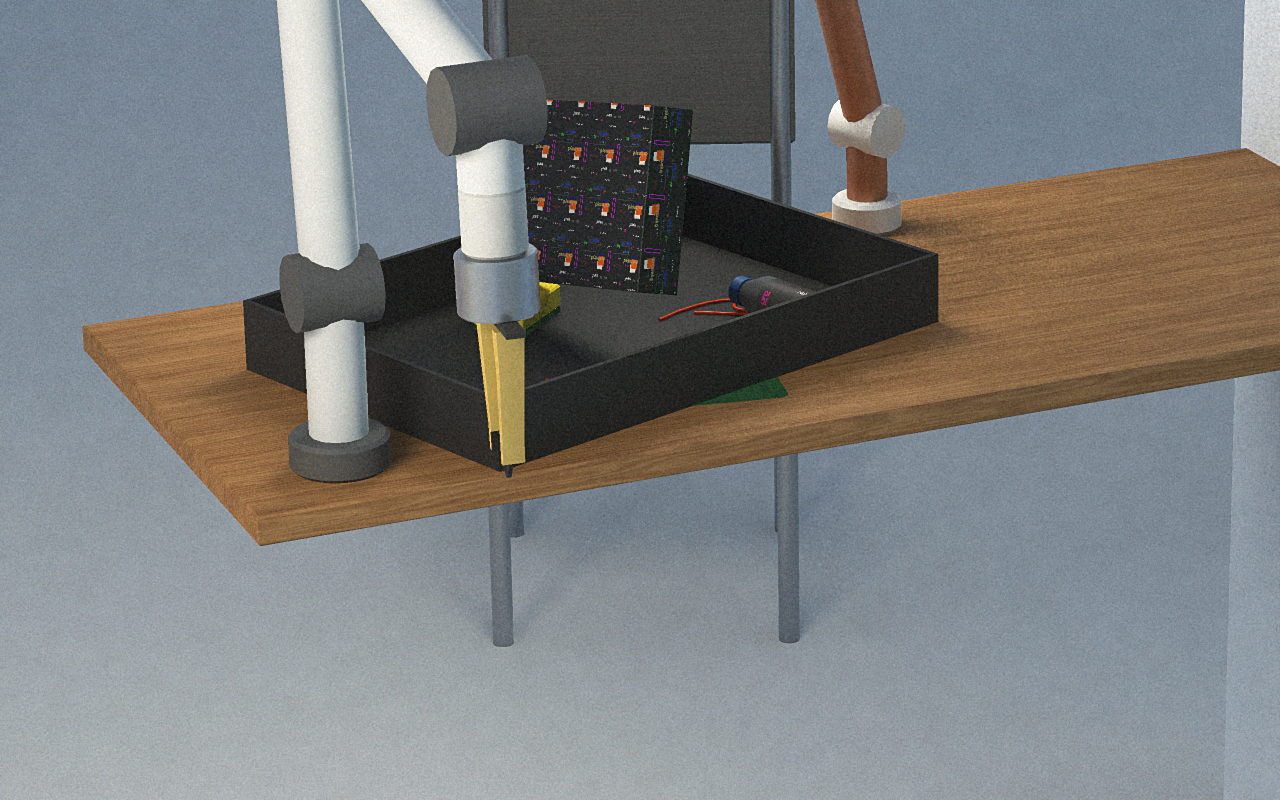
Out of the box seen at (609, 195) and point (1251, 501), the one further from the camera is point (1251, 501).
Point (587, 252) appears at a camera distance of 4.7 m.
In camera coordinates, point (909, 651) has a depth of 6.1 m.
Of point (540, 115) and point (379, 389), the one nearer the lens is point (540, 115).
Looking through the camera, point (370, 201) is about 7.9 m away.
